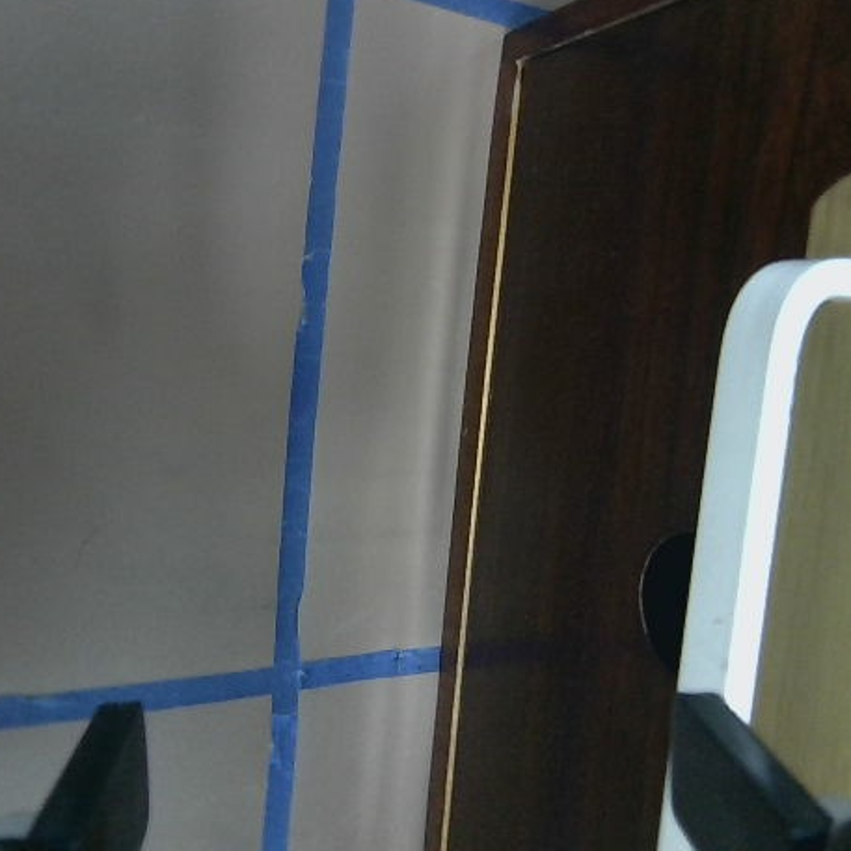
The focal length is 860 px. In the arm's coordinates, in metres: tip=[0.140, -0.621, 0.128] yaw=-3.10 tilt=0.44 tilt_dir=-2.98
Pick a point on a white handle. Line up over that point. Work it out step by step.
White handle: at (749, 516)
Going straight down, the gripper lands at: (197, 559)
Error right in the image ≈ 0.064 m
Error up in the image ≈ 0.034 m
Image right, in the arm's axes = (cos(yaw), sin(yaw)) = (cos(-3.10), sin(-3.10)) = (-0.999, -0.042)
Image up, in the arm's axes = (-sin(yaw), cos(yaw)) = (0.042, -0.999)
Move = error right · image right + error up · image up = 0.064 · (-0.999, -0.042) + 0.034 · (0.042, -0.999) = (-0.063, -0.037) m
New position = tip + move = (0.140, -0.621) + (-0.063, -0.037) = (0.077, -0.658) m
Length of the move = √((-0.063)² + (-0.037)²) = 0.073 m
Lined up already (within 0.02 m)? 0.073 ≥ 0.02, so no
